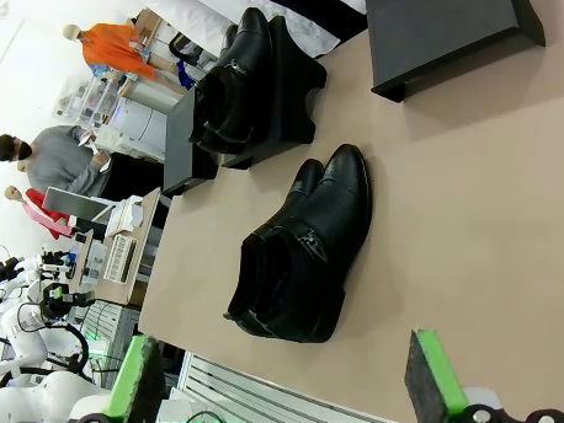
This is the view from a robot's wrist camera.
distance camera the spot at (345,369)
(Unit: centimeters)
50.7
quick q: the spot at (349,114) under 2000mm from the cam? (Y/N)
Y
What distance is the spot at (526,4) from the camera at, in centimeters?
40.3
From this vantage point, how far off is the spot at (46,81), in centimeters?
492.0
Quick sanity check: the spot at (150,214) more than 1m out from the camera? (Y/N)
Y
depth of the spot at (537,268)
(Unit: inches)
13.9
